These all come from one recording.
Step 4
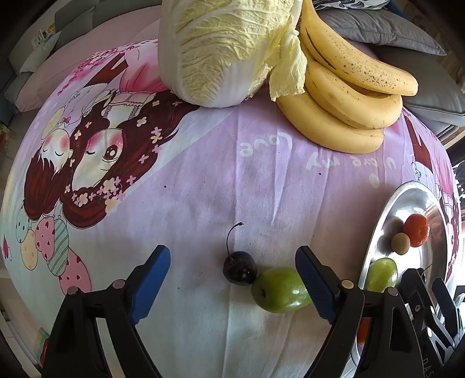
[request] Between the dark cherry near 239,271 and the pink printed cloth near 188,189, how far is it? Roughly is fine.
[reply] 3 inches.
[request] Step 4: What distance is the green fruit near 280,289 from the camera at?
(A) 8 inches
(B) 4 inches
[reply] B
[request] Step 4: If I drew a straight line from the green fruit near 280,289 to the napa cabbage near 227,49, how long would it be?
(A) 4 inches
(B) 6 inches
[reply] B
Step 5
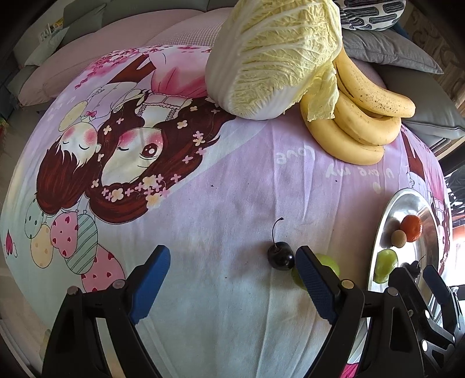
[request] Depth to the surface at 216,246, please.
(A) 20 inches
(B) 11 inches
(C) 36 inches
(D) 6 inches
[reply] D
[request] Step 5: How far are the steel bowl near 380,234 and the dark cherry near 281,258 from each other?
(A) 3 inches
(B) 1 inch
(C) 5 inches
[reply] C
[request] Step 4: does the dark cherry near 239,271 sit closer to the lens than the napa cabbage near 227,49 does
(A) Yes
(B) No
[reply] B
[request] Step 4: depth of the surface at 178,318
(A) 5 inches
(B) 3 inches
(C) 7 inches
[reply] A
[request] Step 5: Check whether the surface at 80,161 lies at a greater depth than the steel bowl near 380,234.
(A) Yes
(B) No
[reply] A
